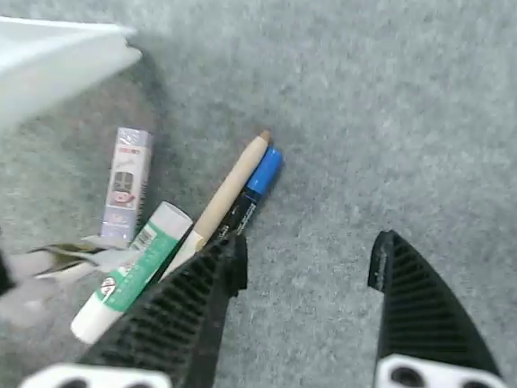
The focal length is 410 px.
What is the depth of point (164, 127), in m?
0.228
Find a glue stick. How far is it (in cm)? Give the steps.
Position in the image: (167, 225)
Edges: (81, 339), (179, 210)
Size in the image = √((179 - 81)² + (339 - 210)²) = 162 px
Physical size ≈ 7.9 cm
Depth = focal length · physical size / size in the image = 410 · 7.9 / 162 = 20.0 cm
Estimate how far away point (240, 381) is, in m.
0.220
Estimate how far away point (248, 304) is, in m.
0.222
